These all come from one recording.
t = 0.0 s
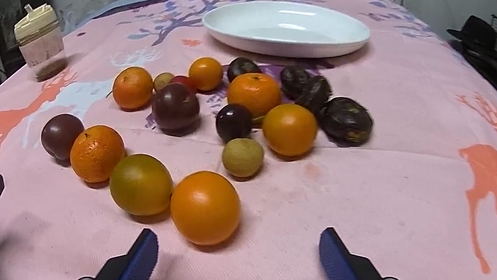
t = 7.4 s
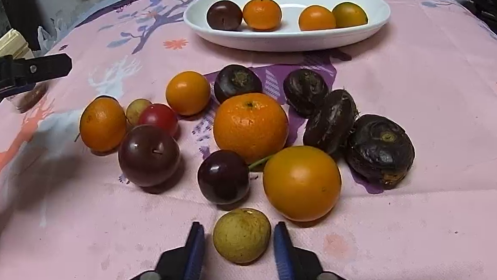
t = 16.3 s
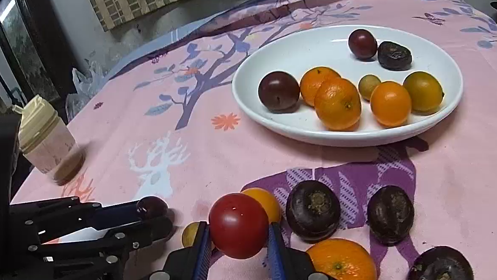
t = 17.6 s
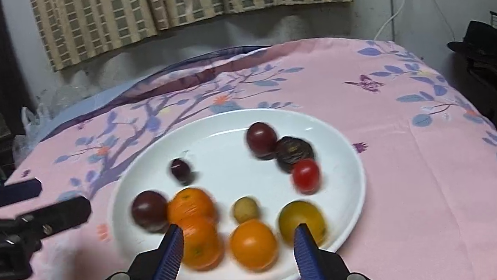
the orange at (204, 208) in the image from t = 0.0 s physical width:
3.7 centimetres
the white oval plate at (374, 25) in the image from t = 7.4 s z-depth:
19.7 centimetres
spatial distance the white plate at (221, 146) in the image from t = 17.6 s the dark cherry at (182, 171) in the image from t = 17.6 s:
7.1 centimetres
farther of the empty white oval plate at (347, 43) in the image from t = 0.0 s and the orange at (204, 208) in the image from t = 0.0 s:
the empty white oval plate
